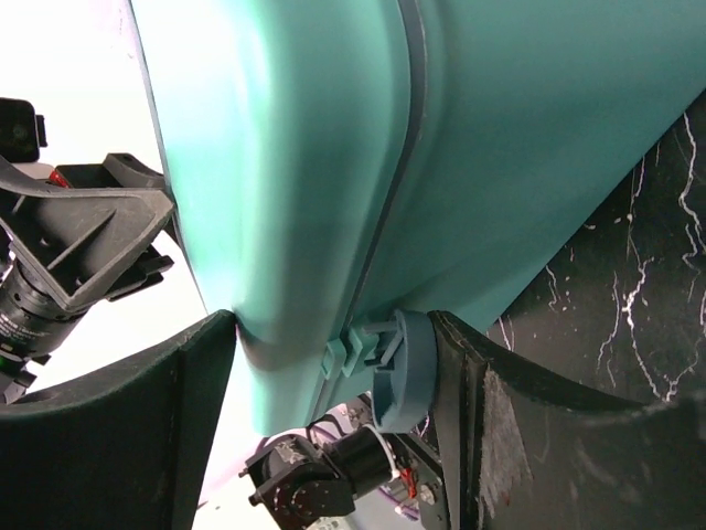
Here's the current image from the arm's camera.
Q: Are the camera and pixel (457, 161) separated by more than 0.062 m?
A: Yes
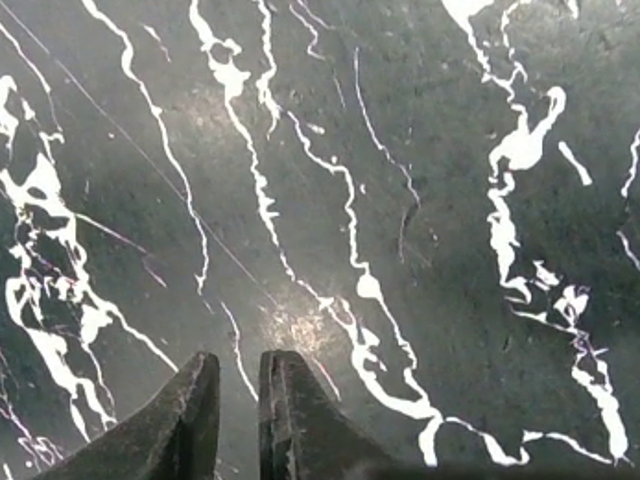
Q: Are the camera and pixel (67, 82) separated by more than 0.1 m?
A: Yes
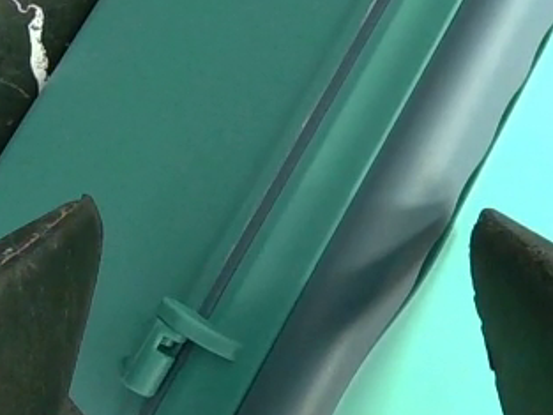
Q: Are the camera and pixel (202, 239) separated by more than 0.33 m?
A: No
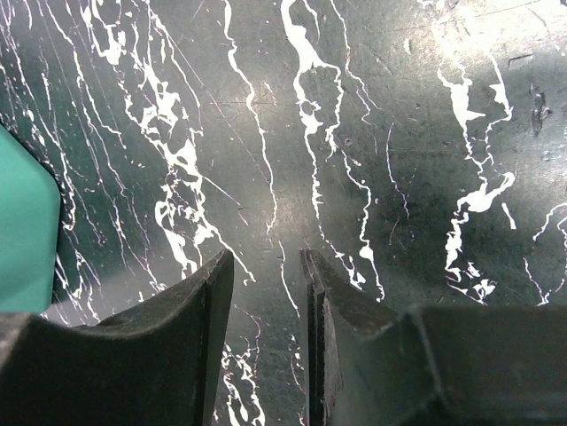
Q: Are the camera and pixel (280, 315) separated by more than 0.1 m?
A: Yes
